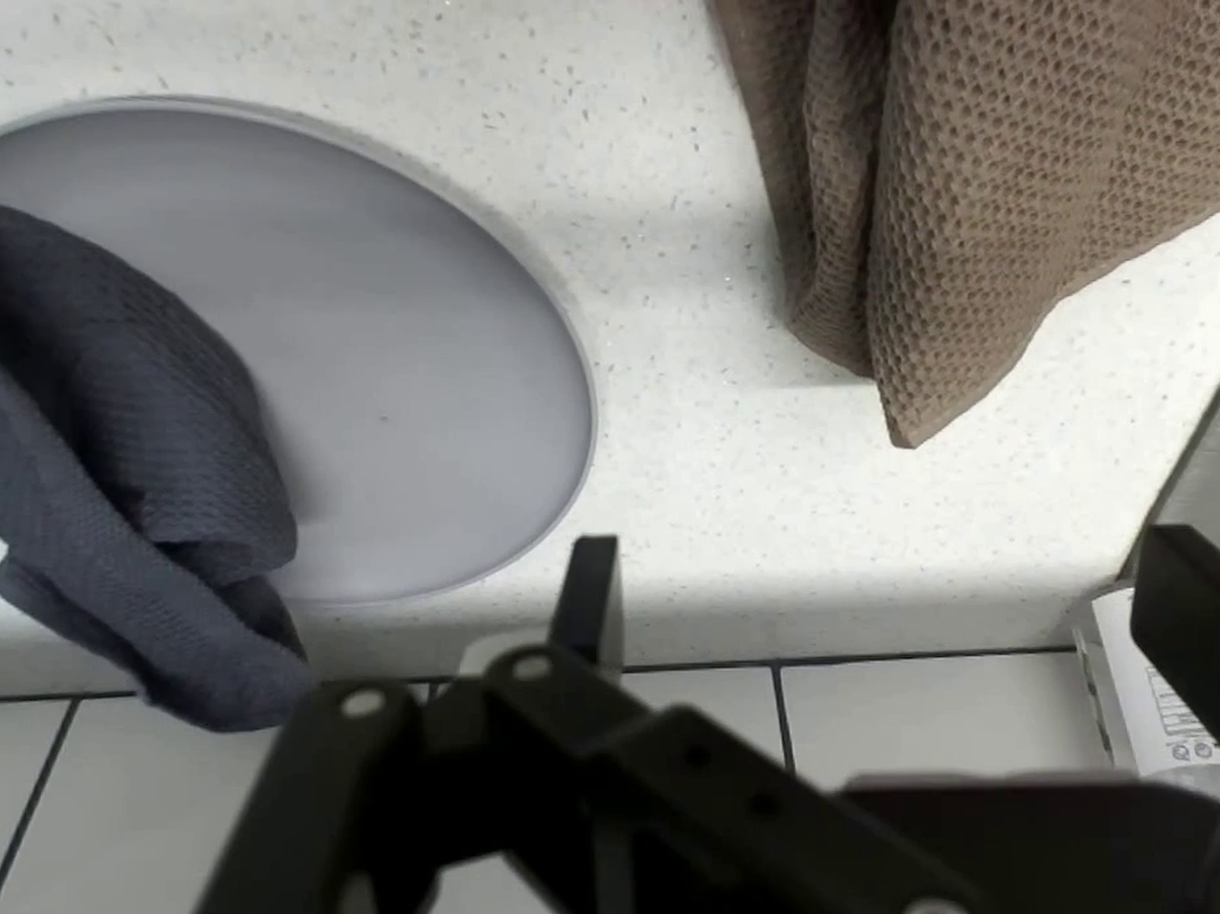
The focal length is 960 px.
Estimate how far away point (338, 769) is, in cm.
9.5
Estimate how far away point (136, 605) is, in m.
0.38
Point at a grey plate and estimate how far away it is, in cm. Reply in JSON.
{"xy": [416, 352], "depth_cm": 38.6}
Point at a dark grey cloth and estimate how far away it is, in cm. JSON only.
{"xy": [129, 432], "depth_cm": 34.9}
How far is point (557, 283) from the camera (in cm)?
37.2
